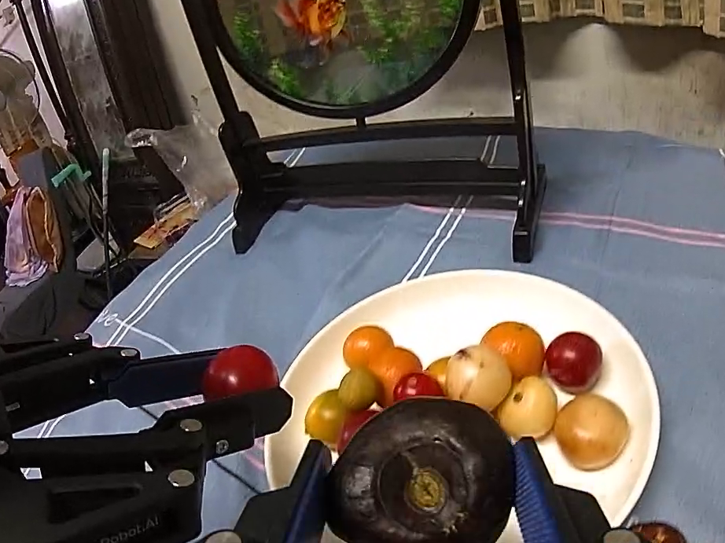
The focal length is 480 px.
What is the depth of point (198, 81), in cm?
135.5
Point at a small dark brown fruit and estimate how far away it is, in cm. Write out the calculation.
Position in the image: (424, 476)
Opposite edges: (352, 438), (503, 530)
Span in the image = √((503 - 352)² + (530 - 438)²) = 177 px
True span ≈ 4.4 cm
Distance = focal length × true span / span in the image = 480 × 4.4 / 177 = 11.9 cm
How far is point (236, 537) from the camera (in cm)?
7.7
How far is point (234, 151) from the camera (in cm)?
52.7
